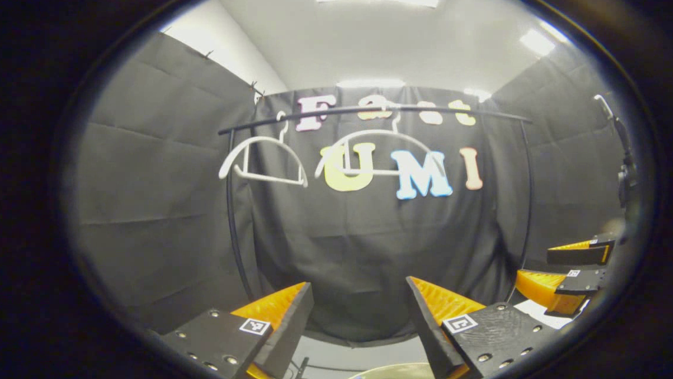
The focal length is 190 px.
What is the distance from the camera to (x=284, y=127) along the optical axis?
1.200 m

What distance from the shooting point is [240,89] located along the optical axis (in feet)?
3.723

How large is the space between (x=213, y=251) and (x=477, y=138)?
184.3cm

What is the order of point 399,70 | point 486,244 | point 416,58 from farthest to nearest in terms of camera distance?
point 399,70, point 416,58, point 486,244

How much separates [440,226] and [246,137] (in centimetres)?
140.9

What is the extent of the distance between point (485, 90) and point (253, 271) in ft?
12.740

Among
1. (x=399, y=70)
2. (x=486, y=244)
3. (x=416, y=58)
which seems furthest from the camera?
(x=399, y=70)

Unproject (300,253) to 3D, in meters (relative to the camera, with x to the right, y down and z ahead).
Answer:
(-0.204, 0.401, 0.981)

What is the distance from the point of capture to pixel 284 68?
7.458ft

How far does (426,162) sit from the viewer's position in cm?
100.0

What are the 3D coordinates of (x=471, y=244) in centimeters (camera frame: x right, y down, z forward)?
(82.9, 39.1, 90.7)

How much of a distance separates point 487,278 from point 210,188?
6.260 ft

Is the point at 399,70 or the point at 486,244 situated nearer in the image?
the point at 486,244

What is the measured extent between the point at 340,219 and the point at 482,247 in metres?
0.963

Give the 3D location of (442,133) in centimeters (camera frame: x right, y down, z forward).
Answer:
(68.3, -41.9, 103.7)

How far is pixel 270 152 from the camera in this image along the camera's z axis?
1.164 m

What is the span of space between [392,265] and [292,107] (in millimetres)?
1351

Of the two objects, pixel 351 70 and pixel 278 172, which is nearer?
pixel 278 172

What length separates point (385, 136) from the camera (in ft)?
3.683

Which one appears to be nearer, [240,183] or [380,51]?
[240,183]

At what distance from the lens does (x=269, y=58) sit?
6.474 ft

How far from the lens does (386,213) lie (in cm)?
96.8

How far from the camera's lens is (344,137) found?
1166 mm
